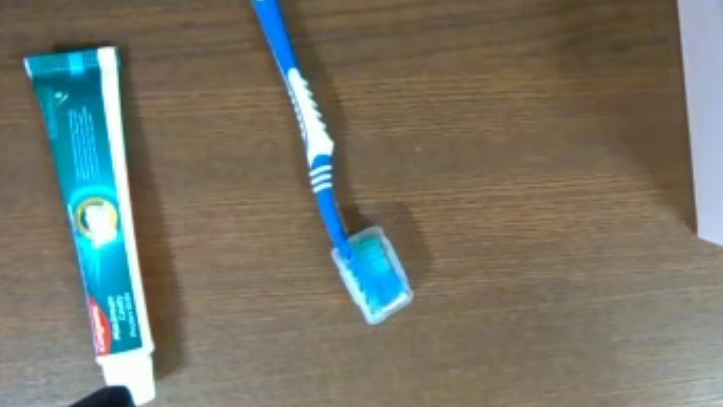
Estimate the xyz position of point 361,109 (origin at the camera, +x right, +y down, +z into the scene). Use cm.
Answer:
(0.1, -4.1, 29.8)

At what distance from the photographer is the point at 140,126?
1.007 feet

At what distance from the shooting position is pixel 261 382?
312 millimetres

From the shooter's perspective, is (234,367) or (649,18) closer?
(649,18)

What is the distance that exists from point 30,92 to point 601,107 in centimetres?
24.0

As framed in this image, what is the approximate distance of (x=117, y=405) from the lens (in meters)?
0.097

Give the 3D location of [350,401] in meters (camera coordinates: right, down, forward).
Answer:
(-0.003, 0.086, 0.309)

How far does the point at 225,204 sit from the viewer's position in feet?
1.006

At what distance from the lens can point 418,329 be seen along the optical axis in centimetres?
30.4

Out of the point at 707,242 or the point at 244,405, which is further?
the point at 244,405

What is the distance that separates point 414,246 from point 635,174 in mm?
102

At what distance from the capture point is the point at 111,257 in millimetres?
294

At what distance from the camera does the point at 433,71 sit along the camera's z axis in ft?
0.964

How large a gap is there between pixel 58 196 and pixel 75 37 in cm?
6.7

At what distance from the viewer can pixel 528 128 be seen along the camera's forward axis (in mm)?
292

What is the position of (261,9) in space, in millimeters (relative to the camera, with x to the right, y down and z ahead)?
(-39, -79, 288)

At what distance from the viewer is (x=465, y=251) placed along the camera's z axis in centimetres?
29.9

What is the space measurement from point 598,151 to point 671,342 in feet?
0.304

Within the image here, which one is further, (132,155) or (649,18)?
(132,155)

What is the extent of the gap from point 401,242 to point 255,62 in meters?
0.098

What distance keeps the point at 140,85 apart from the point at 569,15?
18.4 cm
